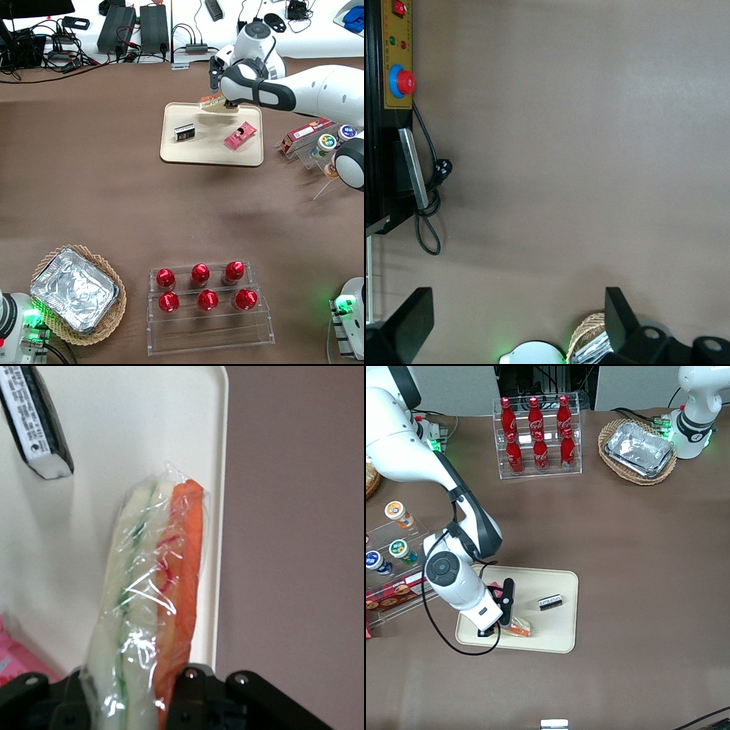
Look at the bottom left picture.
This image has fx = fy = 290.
Tell me the distance from the viewpoint to the surface at <106, 553>. I need it in meters. Answer in JSON.

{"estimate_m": 0.244}

Tell me how far into the scene the surface at <128, 675> sits, measured from the camera. I need it in meters. Answer in JSON.

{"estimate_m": 0.102}

Say the depth of the surface at <43, 640>. I need it in meters. Answer in JSON.

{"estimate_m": 0.234}

What's the z-distance of the surface at <239, 510> from the camera (meters)? Answer in JSON.

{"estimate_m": 0.268}

